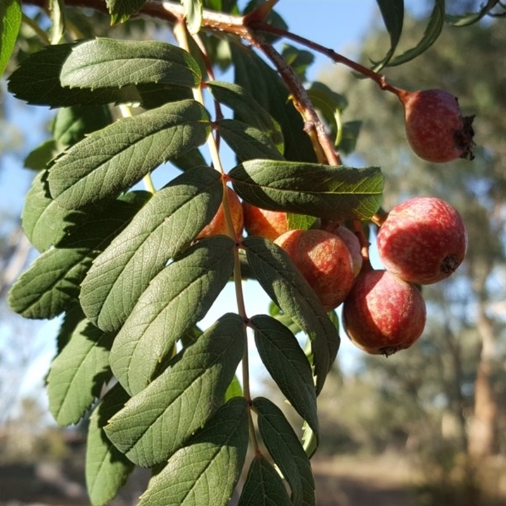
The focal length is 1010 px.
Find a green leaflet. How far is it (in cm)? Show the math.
Pixel: (148, 245)
Edges: (88, 316), (214, 171)
Size in the image = √((214 − 88)² + (316 − 171)²) = 192 px
Actual size ≈ 4.9 cm
Depth = focal length × actual size ÷ size in the image = 1010 × 4.9 ÷ 192 = 25.8 cm
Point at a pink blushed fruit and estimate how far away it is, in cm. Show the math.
Pixel: (422, 240)
Edges: (381, 260), (463, 221)
Size in the image = √((463 − 381)² + (260 − 221)²) = 91 px
Actual size ≈ 2.6 cm
Depth = focal length × actual size ÷ size in the image = 1010 × 2.6 ÷ 91 = 28.9 cm
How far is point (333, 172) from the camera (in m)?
0.268
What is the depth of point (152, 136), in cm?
26.7
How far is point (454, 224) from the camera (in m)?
0.289
